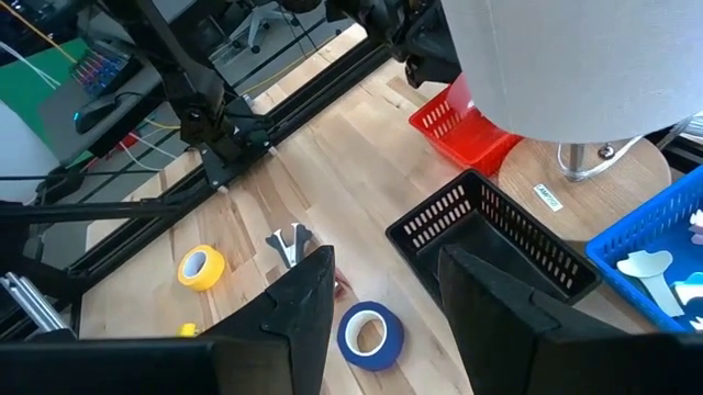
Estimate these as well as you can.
To be in the horizontal centre of the wrist-camera image, the black slotted plastic basket seen at (469, 217) would need to be nudged to the left.
the on-screen vertical direction for getting the black slotted plastic basket seen at (469, 217) to the blue tape roll seen at (377, 360) is down
